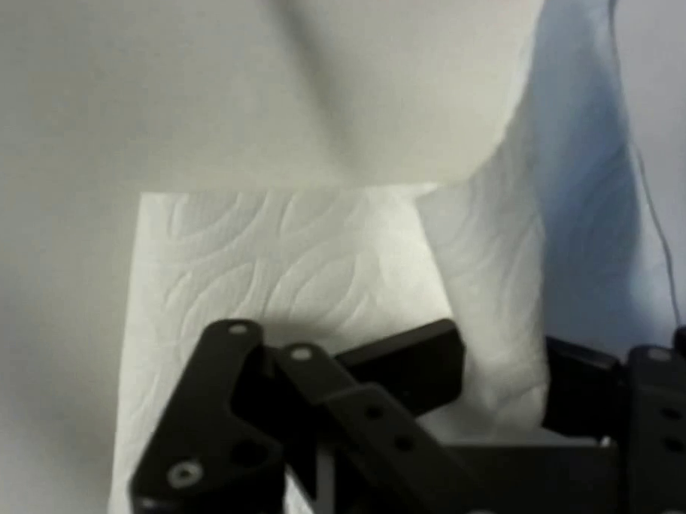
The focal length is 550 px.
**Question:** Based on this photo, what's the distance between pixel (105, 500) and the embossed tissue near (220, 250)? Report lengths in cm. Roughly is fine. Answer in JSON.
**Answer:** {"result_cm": 11}

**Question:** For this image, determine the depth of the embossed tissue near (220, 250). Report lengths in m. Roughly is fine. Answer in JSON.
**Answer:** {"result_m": 0.15}

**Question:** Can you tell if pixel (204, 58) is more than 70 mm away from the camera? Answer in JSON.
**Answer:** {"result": true}

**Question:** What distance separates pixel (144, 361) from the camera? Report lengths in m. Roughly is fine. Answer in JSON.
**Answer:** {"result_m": 0.15}

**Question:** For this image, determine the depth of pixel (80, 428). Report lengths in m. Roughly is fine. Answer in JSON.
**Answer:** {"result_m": 0.18}

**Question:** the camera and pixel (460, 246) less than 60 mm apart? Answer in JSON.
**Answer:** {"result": false}

